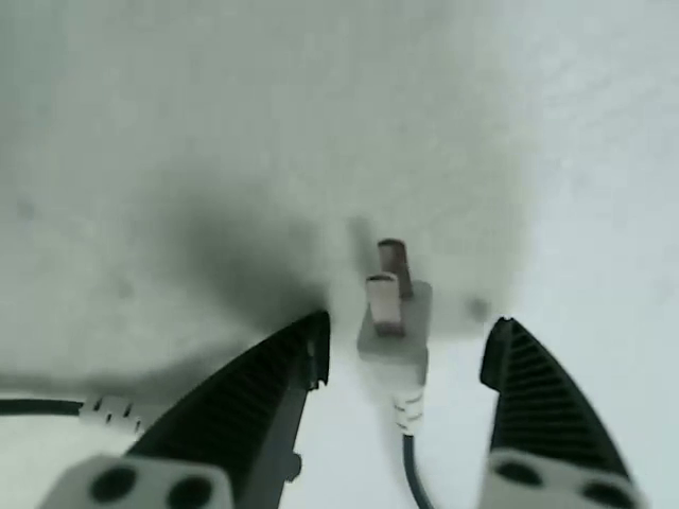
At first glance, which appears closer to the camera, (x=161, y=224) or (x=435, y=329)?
(x=161, y=224)

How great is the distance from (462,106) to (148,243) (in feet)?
0.282

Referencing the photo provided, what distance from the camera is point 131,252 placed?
0.400 feet

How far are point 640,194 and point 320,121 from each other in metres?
0.095

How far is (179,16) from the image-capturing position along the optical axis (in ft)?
0.332

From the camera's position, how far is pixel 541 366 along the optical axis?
107 millimetres

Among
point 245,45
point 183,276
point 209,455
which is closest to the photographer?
point 209,455

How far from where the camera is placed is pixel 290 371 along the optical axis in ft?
0.353

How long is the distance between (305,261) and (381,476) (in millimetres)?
88

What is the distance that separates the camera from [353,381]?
5.90 inches

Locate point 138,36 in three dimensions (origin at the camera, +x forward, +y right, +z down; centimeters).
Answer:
(10.2, -4.5, -4.6)

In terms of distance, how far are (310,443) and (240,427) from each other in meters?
0.073

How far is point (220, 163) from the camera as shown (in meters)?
0.116

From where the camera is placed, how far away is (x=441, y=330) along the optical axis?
0.147m

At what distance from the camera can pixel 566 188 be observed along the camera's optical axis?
134 millimetres

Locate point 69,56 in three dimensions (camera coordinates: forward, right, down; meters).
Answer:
(0.102, -0.059, -0.042)

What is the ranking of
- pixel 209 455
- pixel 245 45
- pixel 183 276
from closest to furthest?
pixel 209 455 → pixel 245 45 → pixel 183 276

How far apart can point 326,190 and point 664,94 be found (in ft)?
0.308

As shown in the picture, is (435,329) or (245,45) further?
(435,329)

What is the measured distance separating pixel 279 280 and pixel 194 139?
0.140 ft

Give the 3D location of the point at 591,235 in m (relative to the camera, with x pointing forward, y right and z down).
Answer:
(0.142, 0.072, -0.006)

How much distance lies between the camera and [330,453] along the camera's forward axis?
0.160m
